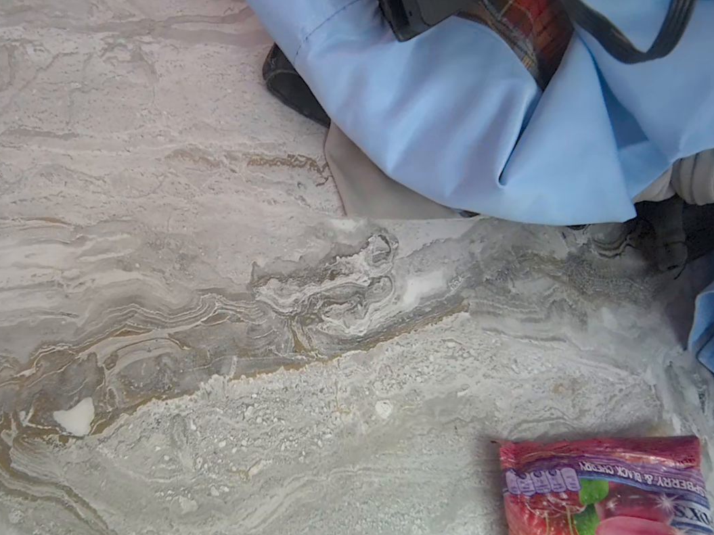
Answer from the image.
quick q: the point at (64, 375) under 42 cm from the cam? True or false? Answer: True.
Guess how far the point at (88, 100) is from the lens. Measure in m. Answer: About 0.288 m.
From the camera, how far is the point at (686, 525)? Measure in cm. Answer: About 26.9 cm.
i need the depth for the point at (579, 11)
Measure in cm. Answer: About 27.0 cm.
